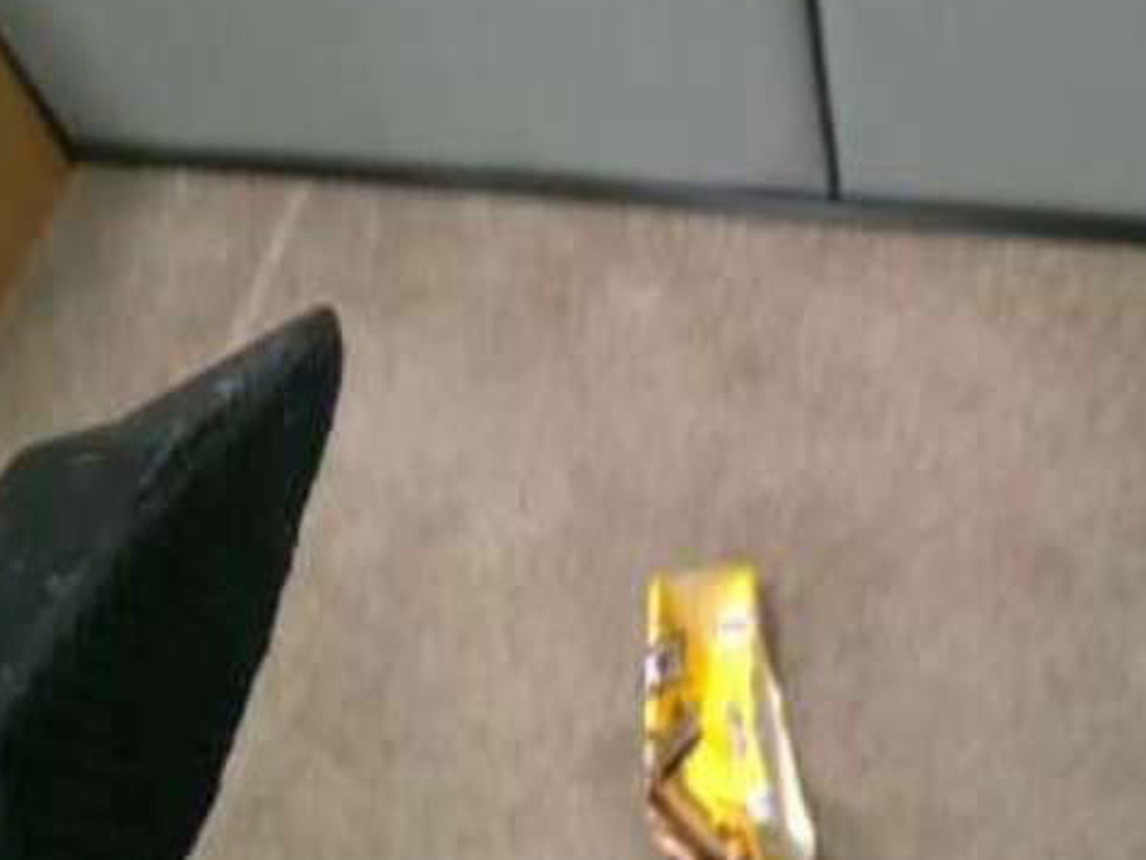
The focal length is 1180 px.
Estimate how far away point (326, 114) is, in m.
0.762
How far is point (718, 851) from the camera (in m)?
0.520
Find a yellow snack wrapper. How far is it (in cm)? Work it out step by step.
Location: (735, 832)
Edges: (660, 849), (806, 816)
Size in pixels = √((806 − 660)² + (849 − 816)²) = 150 px
True size ≈ 6.8 cm
Distance from the camera = focal length × true size / size in pixels = 1180 × 6.8 / 150 = 53.5 cm
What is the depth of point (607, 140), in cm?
71.2
